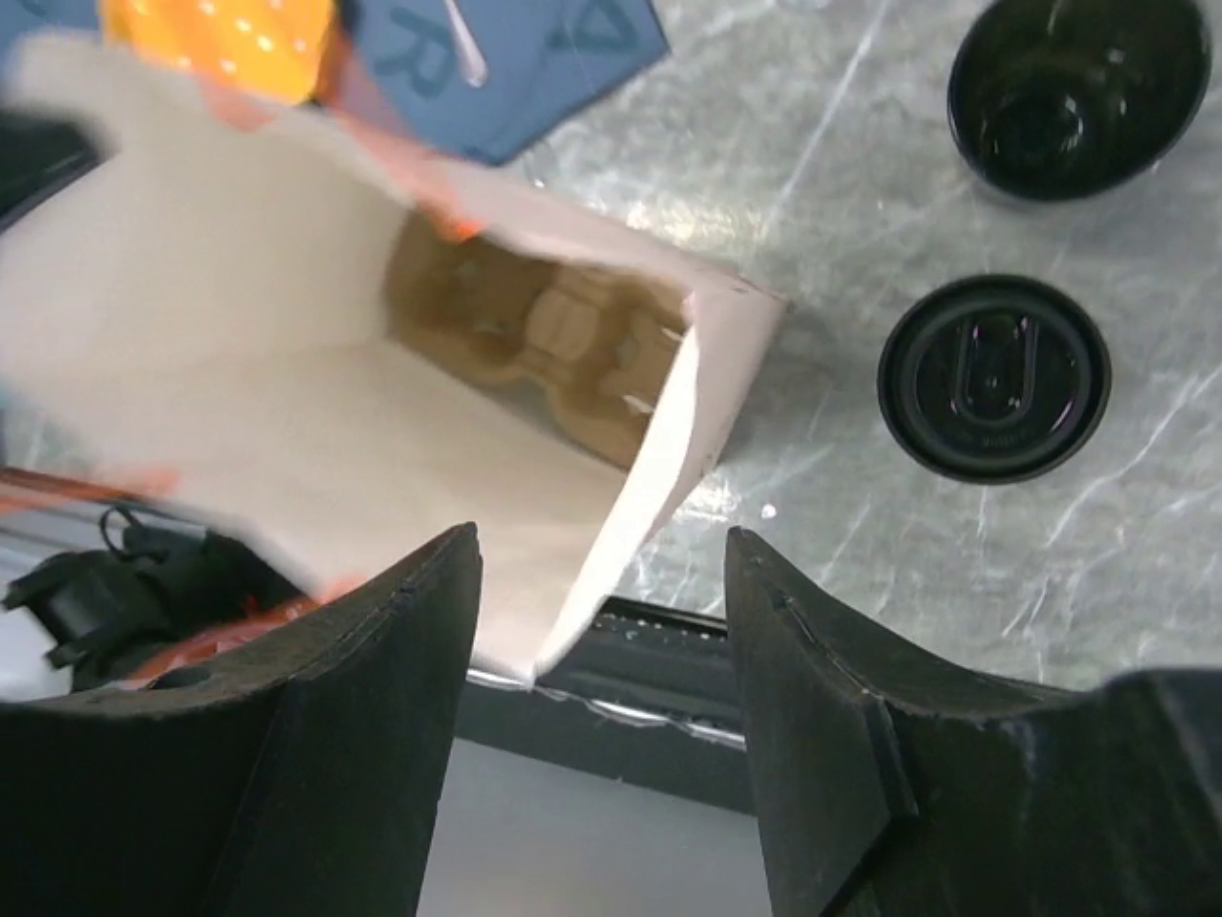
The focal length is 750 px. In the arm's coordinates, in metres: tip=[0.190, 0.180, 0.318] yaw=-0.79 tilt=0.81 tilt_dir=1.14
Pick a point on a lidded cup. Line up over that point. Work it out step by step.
Lidded cup: at (993, 377)
Going straight down, the gripper lands at: (806, 420)
Error right in the image ≈ 0.088 m
Error up in the image ≈ 0.029 m
Image right, in the arm's axes = (cos(yaw), sin(yaw)) = (cos(-0.79), sin(-0.79)) = (0.704, -0.710)
Image up, in the arm's axes = (-sin(yaw), cos(yaw)) = (0.710, 0.704)
Move = error right × image right + error up × image up = 0.088 × (0.704, -0.710) + 0.029 × (0.710, 0.704) = (0.083, -0.042) m
Target = tip + move = (0.190, 0.180) + (0.083, -0.042) = (0.273, 0.138) m
Length of the move = √(0.083² + (-0.042)²) = 0.093 m
Lined up before the move (within 0.02 m)? 0.093 ≥ 0.02, so no
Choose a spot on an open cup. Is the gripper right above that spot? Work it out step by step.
Open cup: at (1079, 86)
Going straight down, the gripper lands at: (806, 420)
Error right in the image ≈ 0.124 m
Error up in the image ≈ 0.159 m
Image right, in the arm's axes = (cos(yaw), sin(yaw)) = (cos(-0.79), sin(-0.79)) = (0.704, -0.710)
Image up, in the arm's axes = (-sin(yaw), cos(yaw)) = (0.710, 0.704)
Move = error right × image right + error up × image up = 0.124 × (0.704, -0.710) + 0.159 × (0.710, 0.704) = (0.200, 0.024) m
Target = tip + move = (0.190, 0.180) + (0.200, 0.024) = (0.390, 0.204) m
Length of the move = √(0.200² + 0.024²) = 0.201 m
Lined up (within 0.02 m)? 0.201 ≥ 0.02, so no
